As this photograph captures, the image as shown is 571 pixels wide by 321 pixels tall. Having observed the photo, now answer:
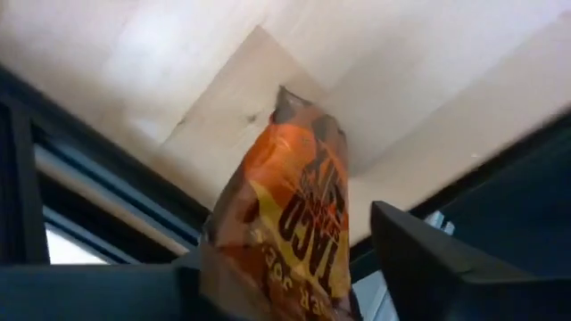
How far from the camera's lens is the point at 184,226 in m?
0.19

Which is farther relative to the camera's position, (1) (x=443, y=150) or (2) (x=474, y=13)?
(1) (x=443, y=150)

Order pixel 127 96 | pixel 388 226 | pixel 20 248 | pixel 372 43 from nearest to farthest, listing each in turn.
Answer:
pixel 388 226 → pixel 20 248 → pixel 372 43 → pixel 127 96

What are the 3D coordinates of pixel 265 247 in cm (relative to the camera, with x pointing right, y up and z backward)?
(-0.5, -1.9, -6.5)

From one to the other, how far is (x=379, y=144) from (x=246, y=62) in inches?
3.58

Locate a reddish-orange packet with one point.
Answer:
(285, 214)

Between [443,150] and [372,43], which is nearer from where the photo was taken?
[372,43]

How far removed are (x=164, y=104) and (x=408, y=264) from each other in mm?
151

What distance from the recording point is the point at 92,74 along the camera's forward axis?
160 millimetres

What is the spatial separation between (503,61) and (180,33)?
0.544ft

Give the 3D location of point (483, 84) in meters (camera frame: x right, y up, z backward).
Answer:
(0.104, 0.042, -0.152)

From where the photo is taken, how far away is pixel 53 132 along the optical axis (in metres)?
0.16

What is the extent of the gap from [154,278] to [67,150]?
0.559 feet

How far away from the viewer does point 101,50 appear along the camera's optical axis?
153mm

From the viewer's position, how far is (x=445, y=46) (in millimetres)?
144

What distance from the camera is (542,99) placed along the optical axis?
155 millimetres

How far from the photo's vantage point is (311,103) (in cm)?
16.0

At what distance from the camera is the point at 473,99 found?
15.7cm
